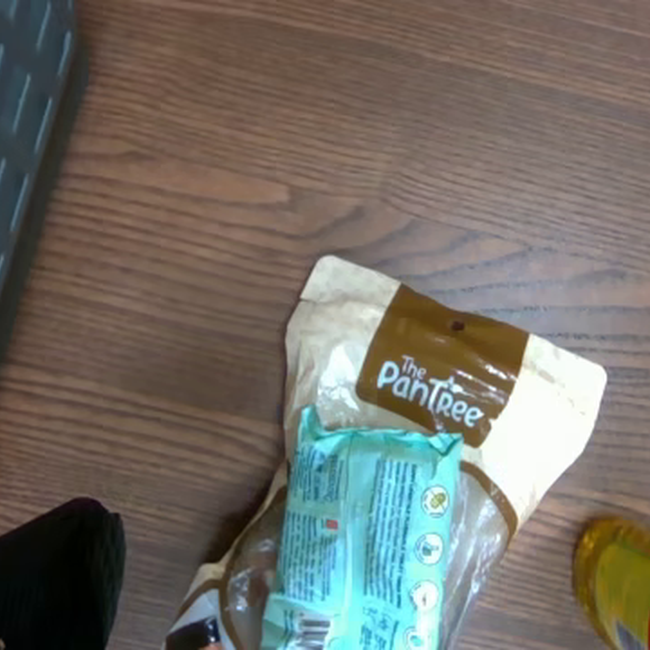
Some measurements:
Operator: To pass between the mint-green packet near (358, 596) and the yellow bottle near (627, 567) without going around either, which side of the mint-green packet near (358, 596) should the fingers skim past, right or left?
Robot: right
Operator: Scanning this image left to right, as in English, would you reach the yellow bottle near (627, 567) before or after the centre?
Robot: after
